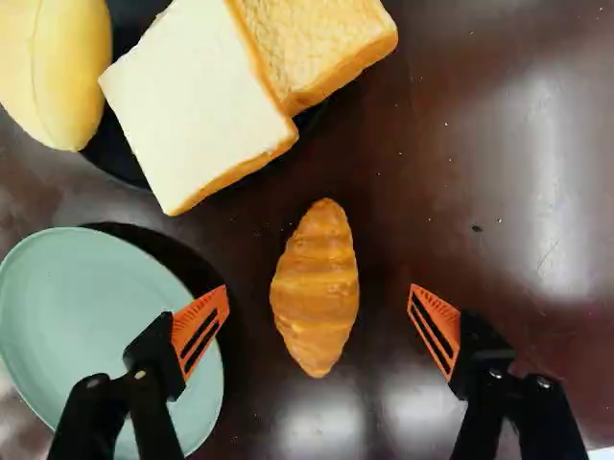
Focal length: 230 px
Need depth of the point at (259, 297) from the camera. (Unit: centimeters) approximately 20.7 cm
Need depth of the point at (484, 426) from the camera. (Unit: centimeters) approximately 8.3 cm
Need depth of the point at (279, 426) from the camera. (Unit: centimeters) approximately 23.0 cm
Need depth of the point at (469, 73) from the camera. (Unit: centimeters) approximately 15.9 cm
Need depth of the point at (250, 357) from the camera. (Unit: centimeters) approximately 21.8 cm
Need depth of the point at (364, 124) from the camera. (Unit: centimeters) approximately 17.3 cm
